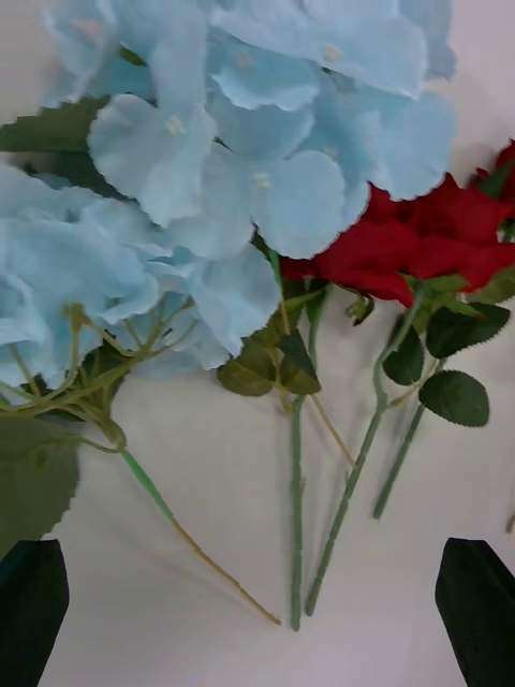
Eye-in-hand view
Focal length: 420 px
Query: Which side should I shove the dark leaf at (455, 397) from, left or right, so it slides out of the frame across the more distant side edge?
Result: Right.
Query: If the left and right halves of the photo were swapped, would the dark leaf end up in the left half?
Result: Yes.
